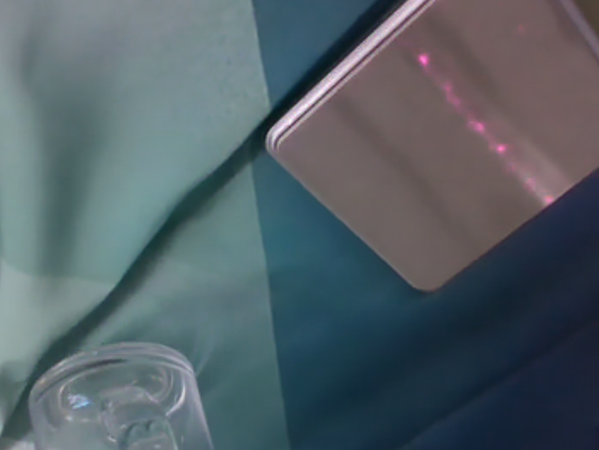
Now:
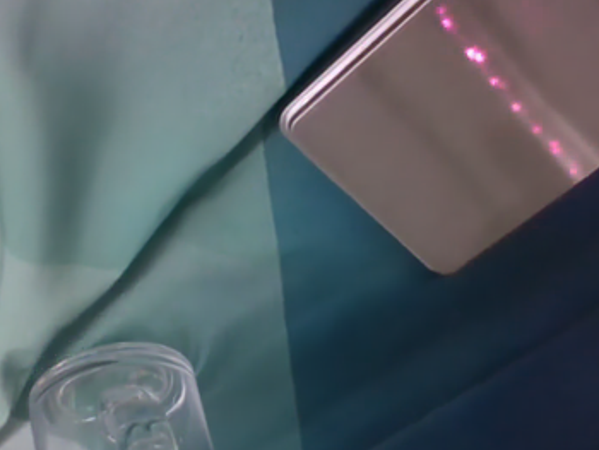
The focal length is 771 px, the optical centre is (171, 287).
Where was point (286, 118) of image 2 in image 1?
[272, 138]
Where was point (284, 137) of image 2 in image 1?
[271, 157]
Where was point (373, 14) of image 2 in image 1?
[353, 39]
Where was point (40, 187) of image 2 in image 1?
[37, 201]
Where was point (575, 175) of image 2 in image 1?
[545, 198]
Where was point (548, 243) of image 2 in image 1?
[526, 264]
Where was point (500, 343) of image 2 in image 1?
[483, 363]
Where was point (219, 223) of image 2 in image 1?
[209, 240]
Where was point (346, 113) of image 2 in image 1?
[329, 133]
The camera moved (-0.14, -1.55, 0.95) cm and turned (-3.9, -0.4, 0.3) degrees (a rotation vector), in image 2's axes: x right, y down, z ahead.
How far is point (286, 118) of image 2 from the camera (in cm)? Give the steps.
In image 1: (272, 138)
Lens distortion: small
Without the rotation = (272, 138) rotated by (3.9, 0.4, -0.3) degrees = (278, 82)
Disparity in y = 82 − 118 = -36 px
Pixels from centre = 82 − 287 = -205 px
Depth = (focal length × move down − pixels from centre × move ahead) / disparity = (771 × (-1.55) − (-205) × 0.95) / (-36) = (-1195.05 − (-194.75)) / (-36) = -1000.3 / (-36) = 27.8 cm
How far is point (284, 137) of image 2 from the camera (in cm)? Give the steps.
In image 1: (271, 157)
Lens distortion: small
Without the rotation = (271, 157) rotated by (3.9, 0.4, -0.3) degrees = (277, 102)
Disparity in y = 102 − 137 = -35 px
Pixels from centre = 102 − 287 = -185 px
Depth = (focal length × move down − pixels from centre × move ahead) / disparity = (771 × (-1.55) − (-185) × 0.95) / (-35) = (-1195.05 − (-175.75)) / (-35) = -1019.3 / (-35) = 29.1 cm
